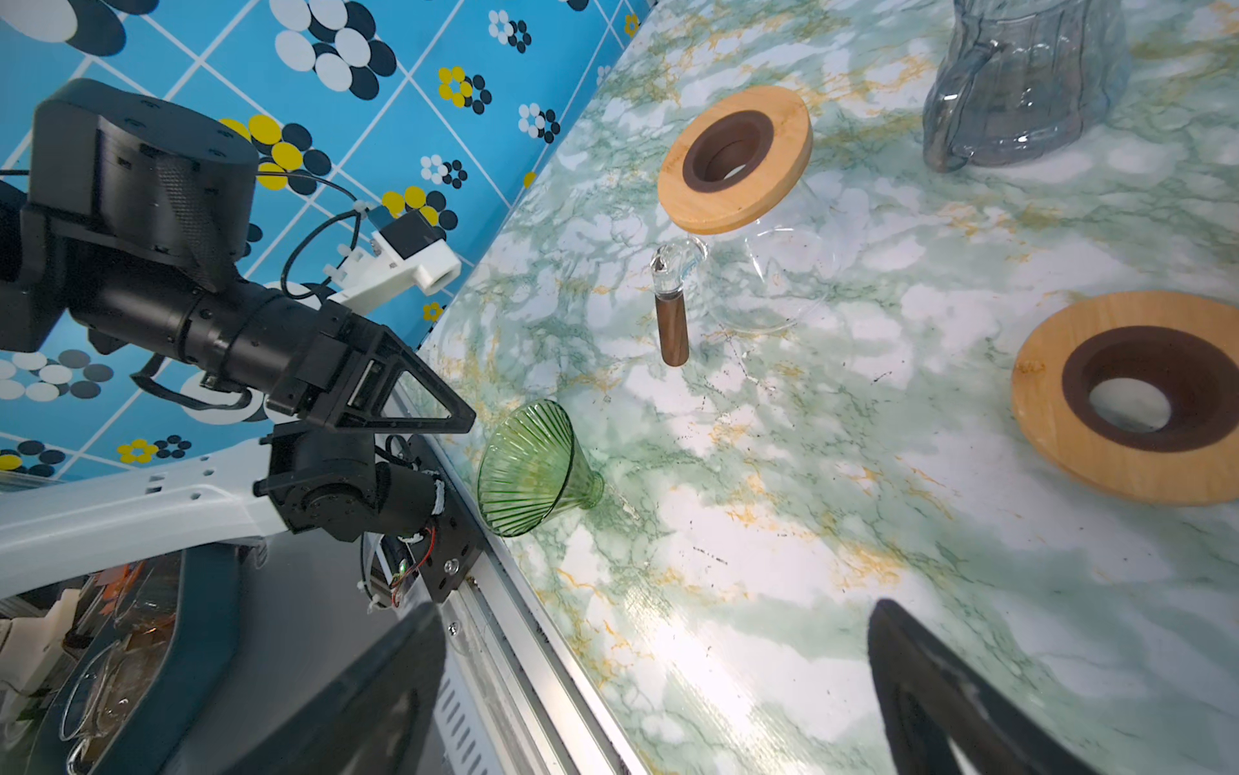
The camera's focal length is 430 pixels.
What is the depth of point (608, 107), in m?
0.620
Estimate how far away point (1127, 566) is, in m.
0.204
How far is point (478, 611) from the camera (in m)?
0.388
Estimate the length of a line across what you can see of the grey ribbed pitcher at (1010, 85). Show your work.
Physical span ≈ 12.3 cm
Endpoints: (934, 85), (1125, 85)
Span in pixels = 1125 - 934 = 191 px
